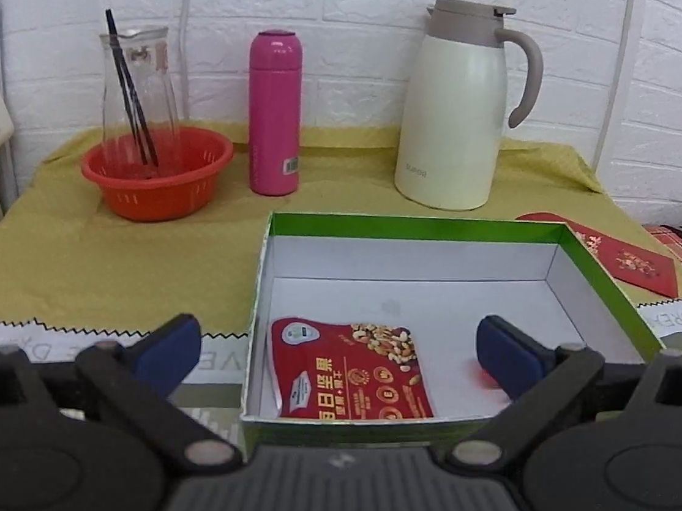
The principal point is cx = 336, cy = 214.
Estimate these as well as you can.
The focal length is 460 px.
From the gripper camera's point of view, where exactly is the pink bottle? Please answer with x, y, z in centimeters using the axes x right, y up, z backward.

-8.0, 17.7, -49.1

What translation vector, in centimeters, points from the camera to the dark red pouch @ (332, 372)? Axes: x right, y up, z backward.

-0.9, -10.9, -29.0

